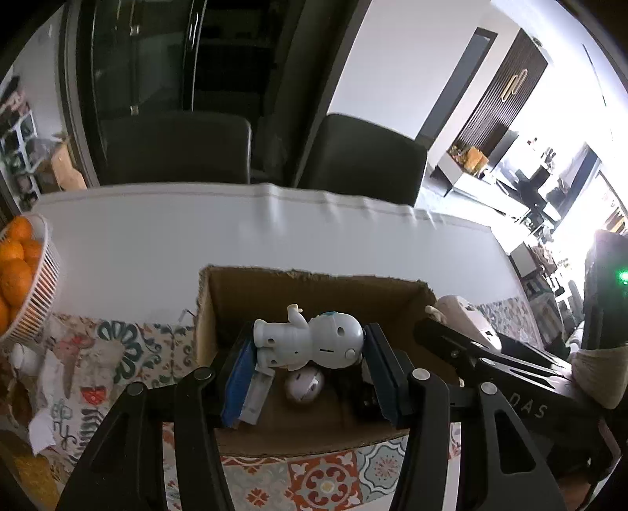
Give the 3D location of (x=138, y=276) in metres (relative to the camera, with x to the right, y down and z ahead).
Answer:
(-0.267, 0.014, 0.305)

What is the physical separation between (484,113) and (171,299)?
118.29 inches

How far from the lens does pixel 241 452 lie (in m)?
0.118

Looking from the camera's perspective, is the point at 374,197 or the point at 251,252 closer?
the point at 251,252

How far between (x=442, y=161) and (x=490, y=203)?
2.943 ft

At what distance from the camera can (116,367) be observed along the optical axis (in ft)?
0.740

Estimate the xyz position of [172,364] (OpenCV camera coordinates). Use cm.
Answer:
(-18.2, 12.7, 25.9)

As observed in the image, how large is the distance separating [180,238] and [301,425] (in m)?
0.338

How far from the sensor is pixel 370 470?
0.795 ft

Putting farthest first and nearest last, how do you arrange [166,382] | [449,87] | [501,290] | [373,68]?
[449,87] → [373,68] → [501,290] → [166,382]

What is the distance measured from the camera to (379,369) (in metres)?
0.084

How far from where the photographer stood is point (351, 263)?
43.1 cm

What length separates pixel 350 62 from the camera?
836mm

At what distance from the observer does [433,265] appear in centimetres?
49.5

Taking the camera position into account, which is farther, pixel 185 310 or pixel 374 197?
pixel 374 197

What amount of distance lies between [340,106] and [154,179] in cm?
102.9

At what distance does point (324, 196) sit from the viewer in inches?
20.05

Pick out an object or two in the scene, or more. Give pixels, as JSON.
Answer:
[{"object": "box", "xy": [314, 436]}]
